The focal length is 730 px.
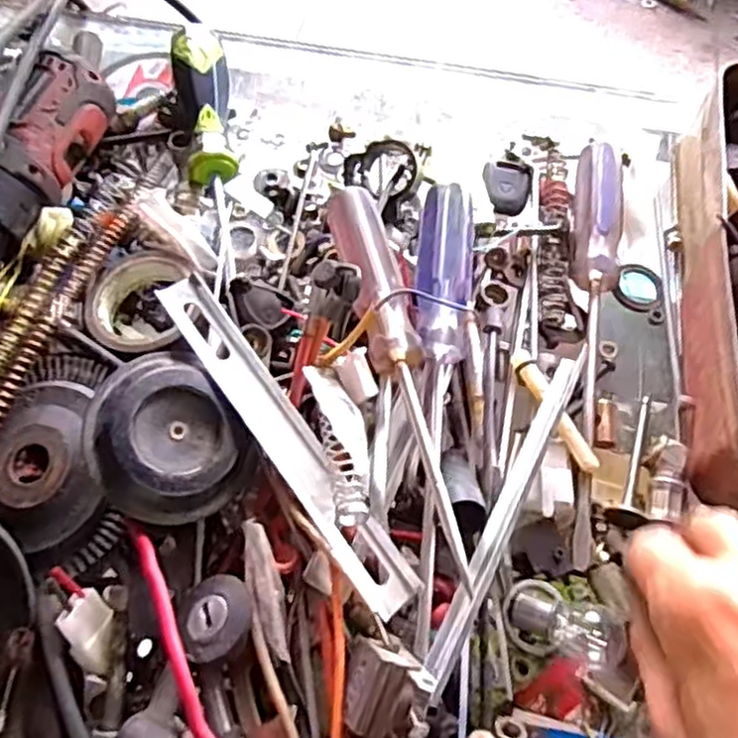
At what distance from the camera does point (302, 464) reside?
1.012ft

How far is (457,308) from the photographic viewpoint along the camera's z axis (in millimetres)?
341

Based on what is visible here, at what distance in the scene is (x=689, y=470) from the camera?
0.35 m

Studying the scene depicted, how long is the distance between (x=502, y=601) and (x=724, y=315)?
0.521ft

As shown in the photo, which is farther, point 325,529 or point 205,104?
point 205,104

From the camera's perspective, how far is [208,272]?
369 millimetres

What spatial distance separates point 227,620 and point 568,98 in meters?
0.37

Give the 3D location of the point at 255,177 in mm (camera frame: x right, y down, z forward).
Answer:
(-67, -115, 422)

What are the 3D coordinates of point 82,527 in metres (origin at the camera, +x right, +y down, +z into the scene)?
(-0.117, 0.063, 0.313)

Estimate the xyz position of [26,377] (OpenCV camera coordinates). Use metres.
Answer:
(-0.154, 0.002, 0.334)

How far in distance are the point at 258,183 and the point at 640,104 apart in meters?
0.25

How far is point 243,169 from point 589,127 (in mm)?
216

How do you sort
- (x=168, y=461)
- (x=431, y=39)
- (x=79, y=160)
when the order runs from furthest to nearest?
(x=431, y=39)
(x=79, y=160)
(x=168, y=461)

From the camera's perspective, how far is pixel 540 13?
6.379 ft

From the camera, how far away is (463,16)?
6.391 ft

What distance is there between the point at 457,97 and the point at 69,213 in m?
0.24

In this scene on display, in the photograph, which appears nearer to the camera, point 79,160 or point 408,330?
point 408,330

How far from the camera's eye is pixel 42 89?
0.36 m

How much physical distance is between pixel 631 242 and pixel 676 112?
116mm

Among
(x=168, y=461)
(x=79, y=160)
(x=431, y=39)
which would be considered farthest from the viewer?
(x=431, y=39)

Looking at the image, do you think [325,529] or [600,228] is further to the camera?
[600,228]

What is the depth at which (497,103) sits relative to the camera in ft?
1.47

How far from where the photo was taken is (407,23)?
6.293 feet
